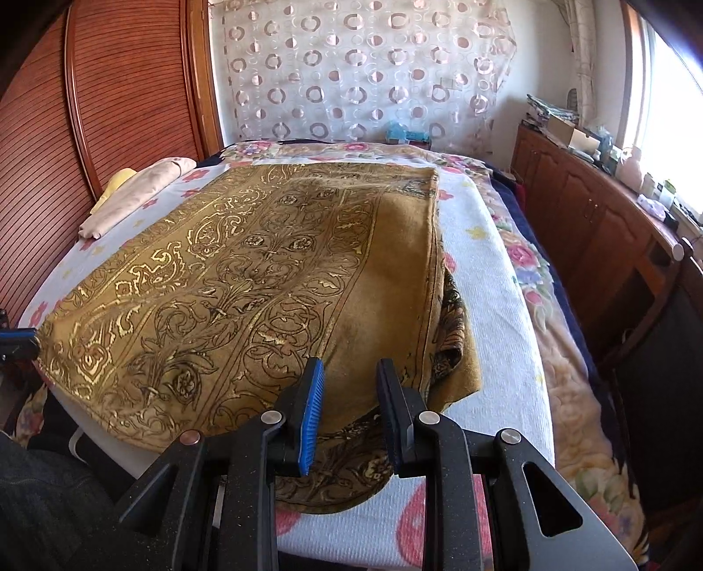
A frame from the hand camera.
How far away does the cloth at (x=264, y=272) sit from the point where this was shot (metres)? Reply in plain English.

The distance from the camera to the cloth at (x=264, y=272) is 0.188 m.

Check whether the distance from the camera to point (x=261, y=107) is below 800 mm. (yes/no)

no

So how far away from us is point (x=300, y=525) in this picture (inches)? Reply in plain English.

The z-distance from the camera to point (x=300, y=525) is 4.0 in.

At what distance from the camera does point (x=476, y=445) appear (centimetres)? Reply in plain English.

The camera sees point (x=476, y=445) at a depth of 6.9 cm.

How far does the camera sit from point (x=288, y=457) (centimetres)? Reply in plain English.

The estimated depth of point (x=288, y=457) from the camera is 6.5 cm.

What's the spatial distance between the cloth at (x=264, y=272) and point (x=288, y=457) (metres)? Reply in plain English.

As the crow flies, the cloth at (x=264, y=272) to point (x=288, y=457) is 0.145 m.

